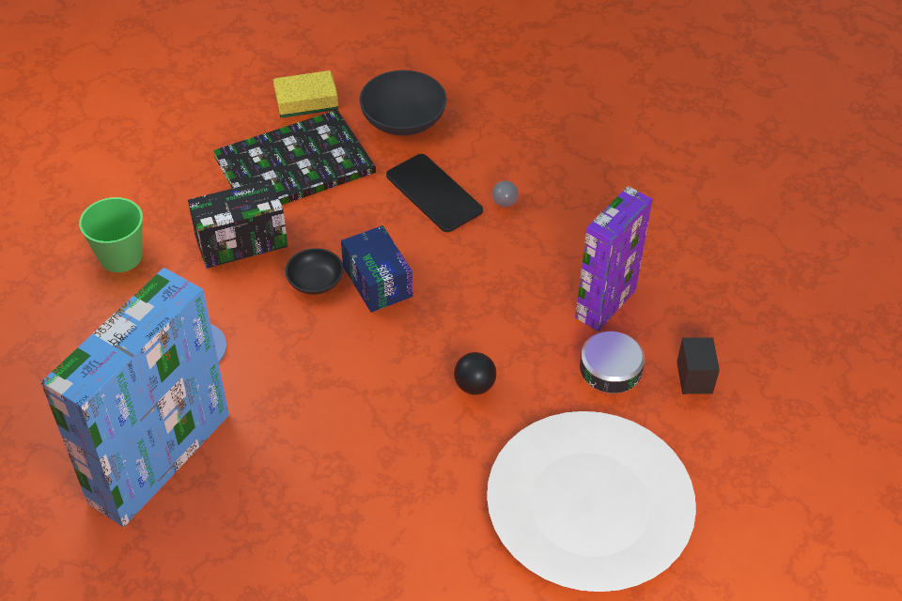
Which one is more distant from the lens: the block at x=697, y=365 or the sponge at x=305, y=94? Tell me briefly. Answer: That would be the sponge.
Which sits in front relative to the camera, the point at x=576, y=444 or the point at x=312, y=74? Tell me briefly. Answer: Should be the point at x=576, y=444.
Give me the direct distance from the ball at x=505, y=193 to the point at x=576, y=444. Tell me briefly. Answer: It's about 0.43 m.
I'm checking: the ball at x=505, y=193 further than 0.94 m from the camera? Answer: Yes.
